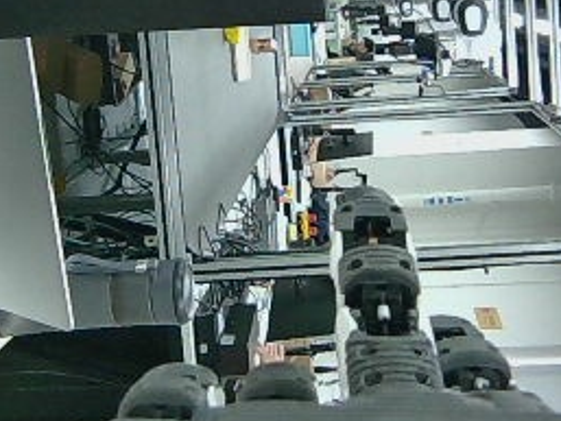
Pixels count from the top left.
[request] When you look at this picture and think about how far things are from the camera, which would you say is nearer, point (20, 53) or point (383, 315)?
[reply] Point (383, 315).
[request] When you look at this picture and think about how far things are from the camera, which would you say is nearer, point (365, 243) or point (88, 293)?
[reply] Point (365, 243).
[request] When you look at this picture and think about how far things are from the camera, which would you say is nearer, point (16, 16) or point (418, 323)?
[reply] Point (418, 323).
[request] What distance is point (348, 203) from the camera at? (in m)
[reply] Approximately 0.254 meters.
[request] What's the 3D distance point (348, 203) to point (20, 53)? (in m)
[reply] Approximately 0.612 meters.
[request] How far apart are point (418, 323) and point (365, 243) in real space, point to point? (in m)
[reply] Approximately 0.031 meters.
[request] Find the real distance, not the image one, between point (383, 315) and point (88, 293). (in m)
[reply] Approximately 1.038 meters.
